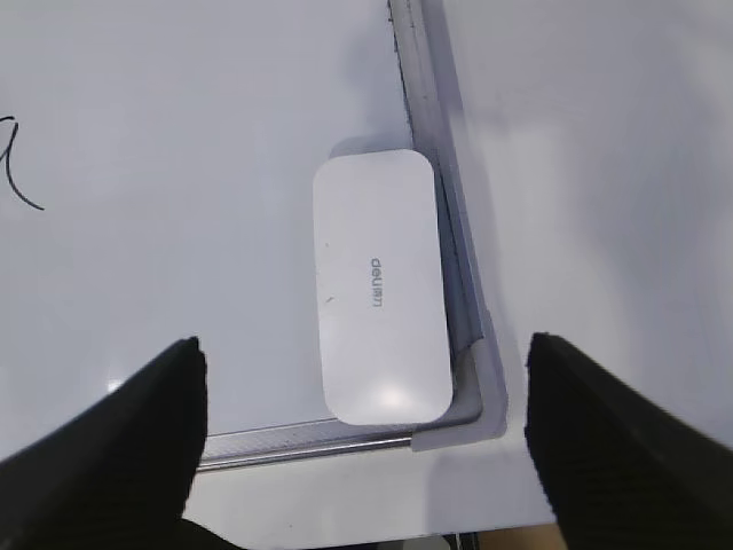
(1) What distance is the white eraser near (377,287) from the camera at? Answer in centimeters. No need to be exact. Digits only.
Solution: 27
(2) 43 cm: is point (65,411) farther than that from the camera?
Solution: no
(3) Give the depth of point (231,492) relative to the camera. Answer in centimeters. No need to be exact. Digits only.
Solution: 30
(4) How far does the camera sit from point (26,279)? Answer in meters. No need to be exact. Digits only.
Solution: 0.32
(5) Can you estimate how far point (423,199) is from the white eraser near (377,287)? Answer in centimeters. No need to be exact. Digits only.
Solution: 5
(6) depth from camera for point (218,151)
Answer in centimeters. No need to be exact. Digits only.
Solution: 32
